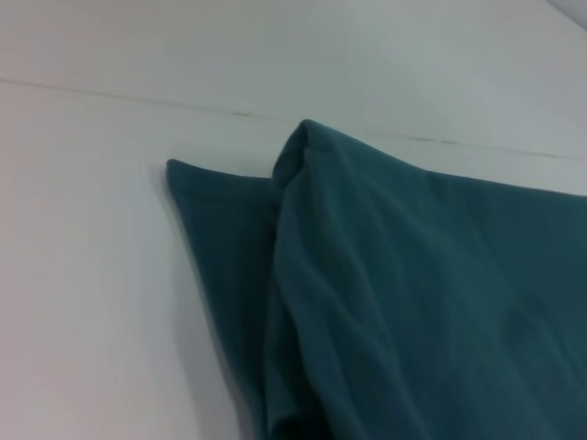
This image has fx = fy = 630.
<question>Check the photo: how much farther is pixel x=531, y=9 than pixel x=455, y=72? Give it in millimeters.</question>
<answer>383</answer>
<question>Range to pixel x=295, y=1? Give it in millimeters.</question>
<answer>611</answer>
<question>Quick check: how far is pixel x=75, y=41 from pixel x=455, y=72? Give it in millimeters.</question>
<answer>378</answer>
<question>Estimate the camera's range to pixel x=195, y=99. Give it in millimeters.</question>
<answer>393</answer>
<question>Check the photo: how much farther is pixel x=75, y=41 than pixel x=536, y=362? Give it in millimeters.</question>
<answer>87</answer>
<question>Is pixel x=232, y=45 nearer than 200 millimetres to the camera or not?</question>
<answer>no</answer>
